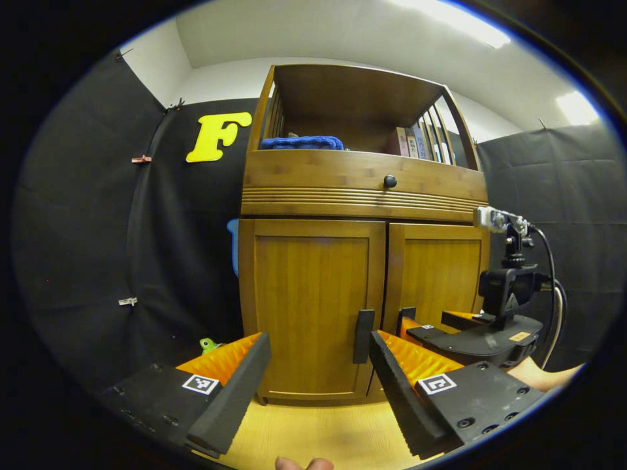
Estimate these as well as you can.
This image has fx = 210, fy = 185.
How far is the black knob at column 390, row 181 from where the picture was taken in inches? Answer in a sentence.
Along the camera's viewing axis, the black knob at column 390, row 181 is 14.5 inches out.
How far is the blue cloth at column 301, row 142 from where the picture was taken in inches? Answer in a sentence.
Along the camera's viewing axis, the blue cloth at column 301, row 142 is 17.3 inches out.
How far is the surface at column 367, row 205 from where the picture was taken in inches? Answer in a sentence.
Along the camera's viewing axis, the surface at column 367, row 205 is 15.0 inches out.
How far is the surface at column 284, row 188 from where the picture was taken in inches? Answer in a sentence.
Along the camera's viewing axis, the surface at column 284, row 188 is 15.2 inches out.
